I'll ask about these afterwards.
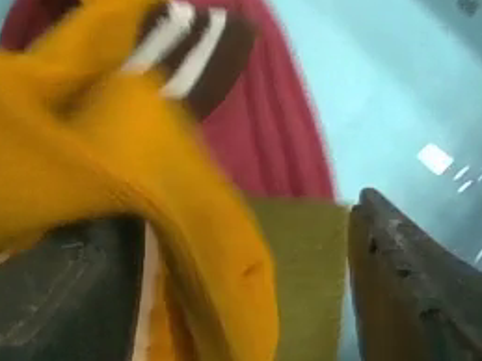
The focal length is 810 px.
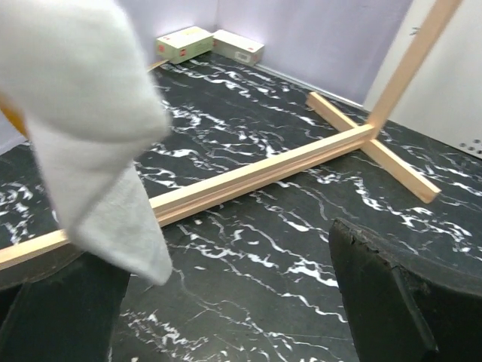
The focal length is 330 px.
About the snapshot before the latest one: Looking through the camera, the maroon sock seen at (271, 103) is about 27.1 cm away.
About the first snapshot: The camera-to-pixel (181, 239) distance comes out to 13.4 cm.
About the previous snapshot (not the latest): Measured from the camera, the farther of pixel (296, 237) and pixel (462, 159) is pixel (462, 159).
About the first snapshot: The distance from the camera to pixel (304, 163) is 27.0 cm.
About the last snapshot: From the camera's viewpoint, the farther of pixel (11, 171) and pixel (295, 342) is pixel (11, 171).
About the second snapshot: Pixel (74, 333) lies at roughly 9.0 cm from the camera.
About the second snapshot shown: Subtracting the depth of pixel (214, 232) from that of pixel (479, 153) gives 20.8 cm.
